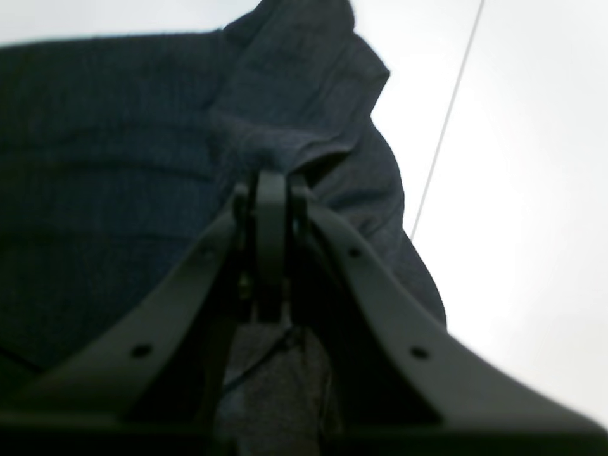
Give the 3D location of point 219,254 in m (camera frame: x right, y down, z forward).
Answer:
(-0.020, 0.006, 0.082)

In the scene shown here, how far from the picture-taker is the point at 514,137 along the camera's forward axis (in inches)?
7.50

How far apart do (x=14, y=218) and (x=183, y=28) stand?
154 millimetres

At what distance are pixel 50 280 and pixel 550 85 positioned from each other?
305 millimetres

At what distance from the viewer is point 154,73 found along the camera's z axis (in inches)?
7.28

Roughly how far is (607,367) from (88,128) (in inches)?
12.55

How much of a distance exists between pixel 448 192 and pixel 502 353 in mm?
95

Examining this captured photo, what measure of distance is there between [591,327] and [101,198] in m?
0.284

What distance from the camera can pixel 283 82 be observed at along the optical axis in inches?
6.71

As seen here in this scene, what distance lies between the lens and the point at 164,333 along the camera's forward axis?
59mm

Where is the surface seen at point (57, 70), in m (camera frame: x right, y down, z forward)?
(-0.142, -0.091, 0.190)

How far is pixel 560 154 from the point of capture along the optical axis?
19.0cm

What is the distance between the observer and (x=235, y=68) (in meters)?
0.179

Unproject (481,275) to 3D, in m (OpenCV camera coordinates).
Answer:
(0.097, 0.026, 0.198)

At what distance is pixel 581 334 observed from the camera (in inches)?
7.80

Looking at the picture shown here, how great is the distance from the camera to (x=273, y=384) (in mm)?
192

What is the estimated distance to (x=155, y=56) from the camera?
18.5 cm

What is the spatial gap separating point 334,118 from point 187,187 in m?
0.089
